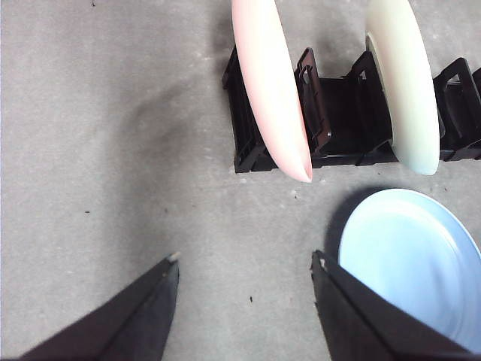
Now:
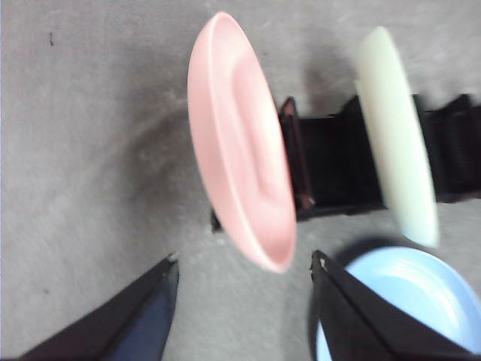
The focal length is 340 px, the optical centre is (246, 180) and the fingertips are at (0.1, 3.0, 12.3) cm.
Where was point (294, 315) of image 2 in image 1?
[308, 247]
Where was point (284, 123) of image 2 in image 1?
[300, 78]
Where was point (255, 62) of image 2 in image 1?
[278, 20]
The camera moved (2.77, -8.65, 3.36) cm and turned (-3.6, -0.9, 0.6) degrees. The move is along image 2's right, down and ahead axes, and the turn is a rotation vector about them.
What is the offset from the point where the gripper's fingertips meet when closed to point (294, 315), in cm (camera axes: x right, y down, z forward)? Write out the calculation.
In image 1: (308, 247)
Lens distortion: small
With the camera's turn undone = (308, 247) rotated by (3.6, 0.9, -0.6) degrees = (313, 225)
Parallax in y = 225 − 315 = -90 px
Pixels from centre = 225 − 180 = 45 px
Depth = (focal length × move down − pixels from centre × move ahead) ÷ parallax = (340 × (-8.65) − 45 × 3.36) ÷ (-90) = (-2941 − 151.2) ÷ (-90) = -3092.2 ÷ (-90) = 34.4 cm
Right of the camera = (x − centre x) × depth ÷ focal length = (294 − 246) × 34.4 ÷ 340 = 4.9 cm
Down from the camera = (y − centre y) × depth ÷ focal length = (315 − 180) × 34.4 ÷ 340 = 13.7 cm
From the fingertips = (right, down, depth) − fingertips = (4.9, 13.7, 34.4) − (0.1, 3.0, 12.3) = (4.8, 10.7, 22.1) cm
Is that point where the fingertips would close? no
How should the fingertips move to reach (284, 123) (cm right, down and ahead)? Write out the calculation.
In image 1: (300, 78)
Lens distortion: small
With the camera's turn undone = (300, 78) rotated by (3.6, 0.9, -0.6) degrees = (305, 53)
Parallax in y = 53 − 123 = -70 px
Pixels from centre = 53 − 180 = -127 px
Depth = (focal length × move down − pixels from centre × move ahead) ÷ parallax = (340 × (-8.65) − (-127) × 3.36) ÷ (-70) = (-2941 − (-426.72)) ÷ (-70) = -2514.28 ÷ (-70) = 35.9 cm
Right of the camera = (x − centre x) × depth ÷ focal length = (284 − 246) × 35.9 ÷ 340 = 4.0 cm
Down from the camera = (y − centre y) × depth ÷ focal length = (123 − 180) × 35.9 ÷ 340 = -6.0 cm
From the fingertips = (right, down, depth) − fingertips = (4.0, -6.0, 35.9) − (0.1, 3.0, 12.3) = (3.9, -9.0, 23.6) cm
Is that point where the fingertips would close? no
